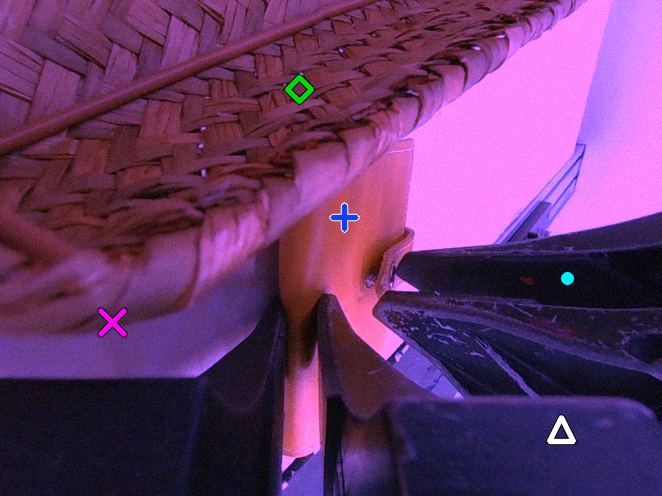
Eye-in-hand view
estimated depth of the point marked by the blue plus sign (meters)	0.140
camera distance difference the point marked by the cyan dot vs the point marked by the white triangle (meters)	0.111
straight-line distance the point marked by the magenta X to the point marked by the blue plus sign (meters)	0.113
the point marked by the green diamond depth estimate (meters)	0.087
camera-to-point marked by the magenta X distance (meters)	0.030
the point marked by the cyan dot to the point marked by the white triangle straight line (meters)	0.125
